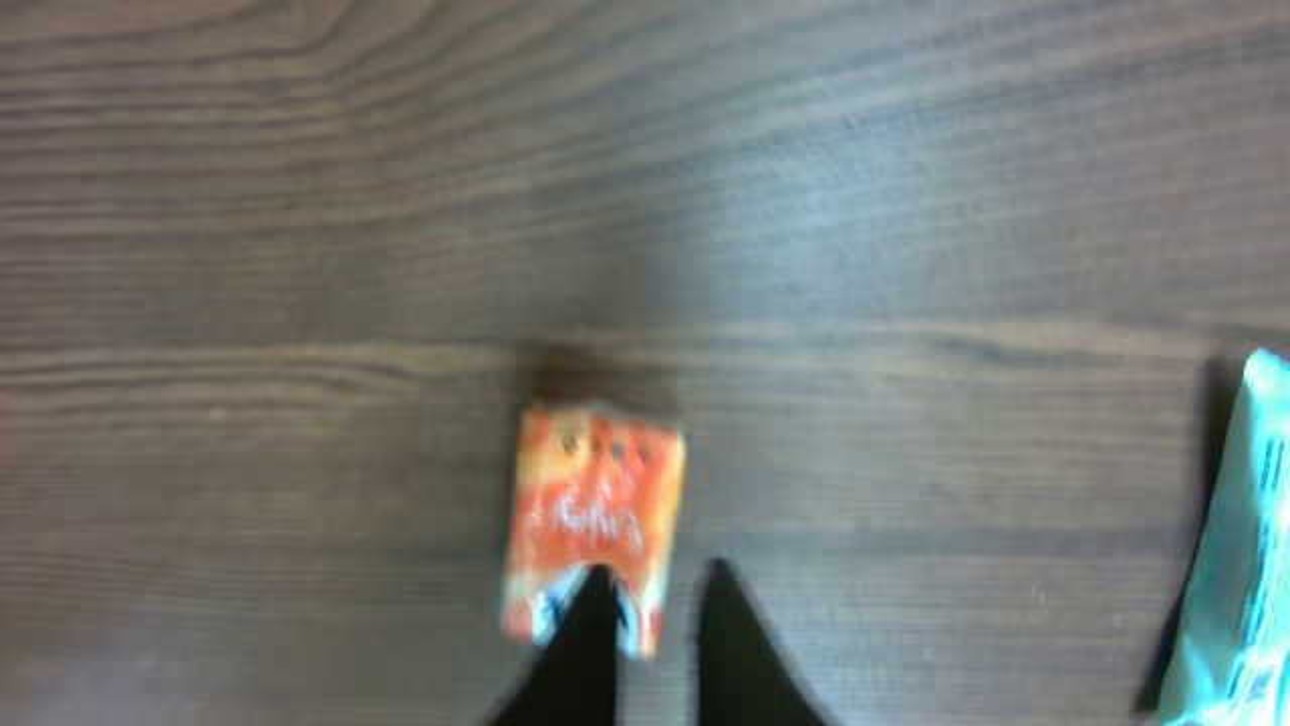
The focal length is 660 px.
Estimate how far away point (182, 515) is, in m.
0.236
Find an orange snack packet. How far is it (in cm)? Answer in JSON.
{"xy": [601, 460], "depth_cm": 19.9}
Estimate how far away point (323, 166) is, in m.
0.218
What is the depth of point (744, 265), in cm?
21.4
